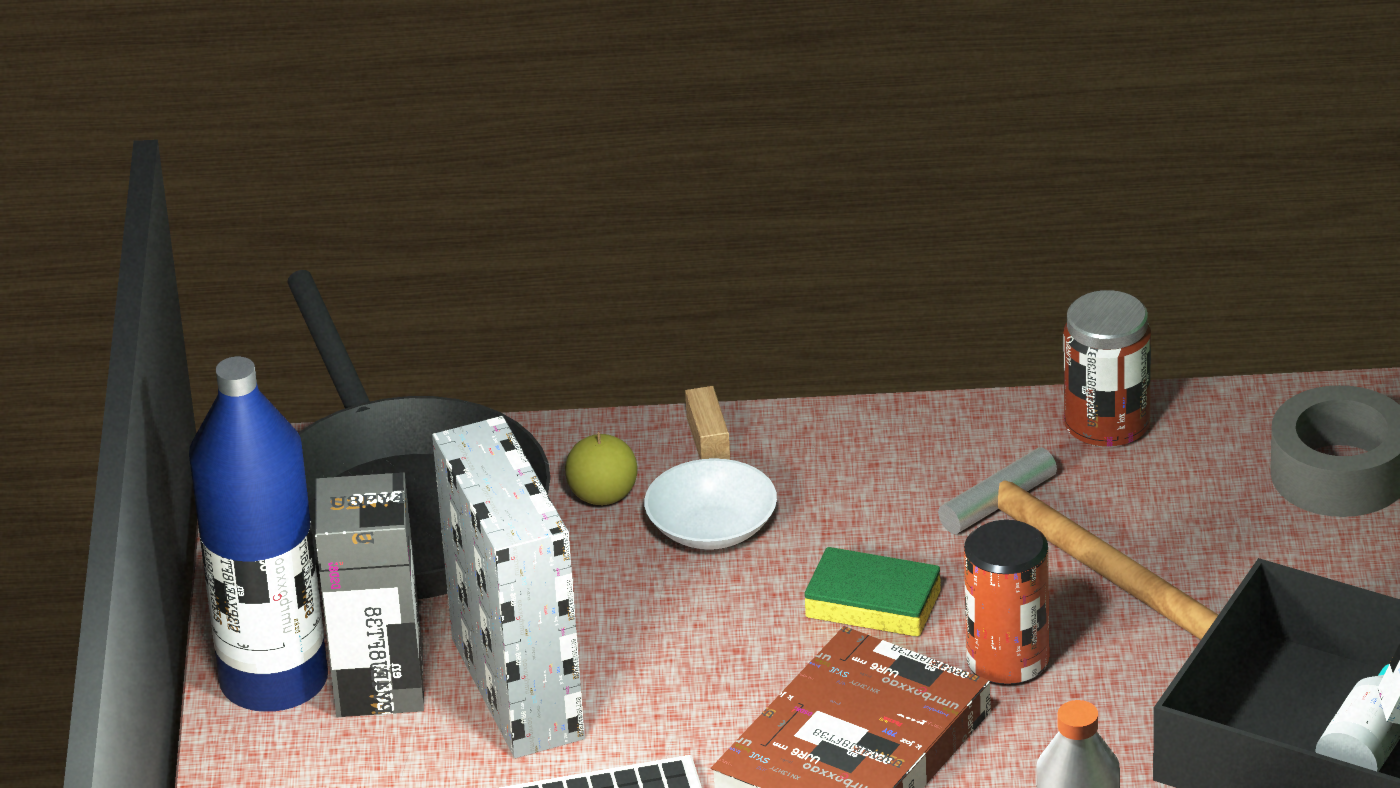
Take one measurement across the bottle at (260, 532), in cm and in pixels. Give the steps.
Physical size ≈ 8.7 cm
Edge pixels: (200, 540), (311, 527)
Size in pixels = sqrt((311 - 200)^2 + (540 - 527)^2) = 112 px
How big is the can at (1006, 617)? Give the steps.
Physical size ≈ 13.3 cm
Edge pixels: (1006, 520), (1006, 684)
Size in pixels = 684 - 520 = 164 px
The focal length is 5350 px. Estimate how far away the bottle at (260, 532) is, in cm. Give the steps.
Distance = focal length * physical size / size in pixels = 5350 * 8.7 / 112 = 415.6 cm
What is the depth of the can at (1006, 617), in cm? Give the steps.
Distance = focal length * physical size / size in pixels = 5350 * 13.3 / 164 = 433.9 cm
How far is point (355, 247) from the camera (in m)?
6.096
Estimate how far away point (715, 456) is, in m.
4.494
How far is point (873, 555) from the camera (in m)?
4.352
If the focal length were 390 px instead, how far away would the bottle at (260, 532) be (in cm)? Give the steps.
Distance = focal length * physical size / size in pixels = 390 * 8.7 / 112 = 30.3 cm
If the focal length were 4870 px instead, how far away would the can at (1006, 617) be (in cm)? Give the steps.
Distance = focal length * physical size / size in pixels = 4870 * 13.3 / 164 = 394.9 cm
